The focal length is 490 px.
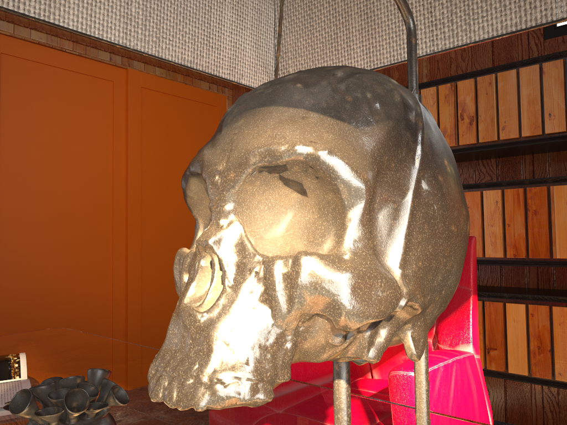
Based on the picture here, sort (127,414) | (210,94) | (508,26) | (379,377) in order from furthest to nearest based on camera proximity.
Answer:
(210,94) → (379,377) → (127,414) → (508,26)

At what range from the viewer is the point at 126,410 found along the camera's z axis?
3.05 ft

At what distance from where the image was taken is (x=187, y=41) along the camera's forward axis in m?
0.38

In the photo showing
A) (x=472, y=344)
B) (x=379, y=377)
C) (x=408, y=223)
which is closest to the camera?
(x=408, y=223)

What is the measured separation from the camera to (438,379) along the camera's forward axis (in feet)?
3.77

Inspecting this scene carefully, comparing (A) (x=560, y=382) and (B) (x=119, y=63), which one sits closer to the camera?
(A) (x=560, y=382)

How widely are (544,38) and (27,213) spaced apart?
2.85 meters

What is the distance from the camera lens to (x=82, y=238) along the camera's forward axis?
116 inches

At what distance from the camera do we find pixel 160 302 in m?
3.30

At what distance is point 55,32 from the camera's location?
281cm

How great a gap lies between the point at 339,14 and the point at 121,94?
3.02 metres

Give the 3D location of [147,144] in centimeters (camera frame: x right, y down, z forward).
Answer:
(-91, -46, 328)

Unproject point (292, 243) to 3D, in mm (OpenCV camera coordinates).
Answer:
(4, 13, 203)

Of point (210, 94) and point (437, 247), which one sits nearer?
point (437, 247)

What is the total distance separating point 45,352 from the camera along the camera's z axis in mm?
1423

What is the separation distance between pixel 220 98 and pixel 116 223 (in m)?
1.30

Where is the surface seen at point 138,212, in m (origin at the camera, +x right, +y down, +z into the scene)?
(-0.94, 0.00, 3.19)

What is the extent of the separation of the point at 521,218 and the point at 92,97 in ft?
8.21

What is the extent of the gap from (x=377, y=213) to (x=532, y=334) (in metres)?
2.27

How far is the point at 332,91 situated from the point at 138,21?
21cm

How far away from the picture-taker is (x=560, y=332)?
207 centimetres

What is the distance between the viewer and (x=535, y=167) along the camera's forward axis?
2.45 metres

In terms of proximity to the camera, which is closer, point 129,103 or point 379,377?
point 379,377
